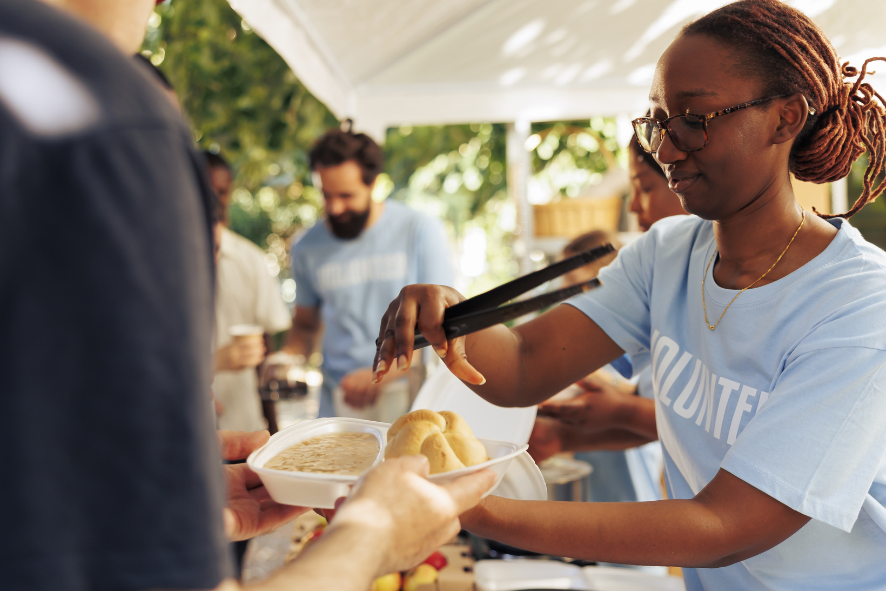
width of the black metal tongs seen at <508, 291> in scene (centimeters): 3
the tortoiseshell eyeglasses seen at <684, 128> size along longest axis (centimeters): 16
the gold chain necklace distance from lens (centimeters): 102
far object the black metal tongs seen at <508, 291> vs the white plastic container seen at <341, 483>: black metal tongs
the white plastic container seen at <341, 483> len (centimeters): 22
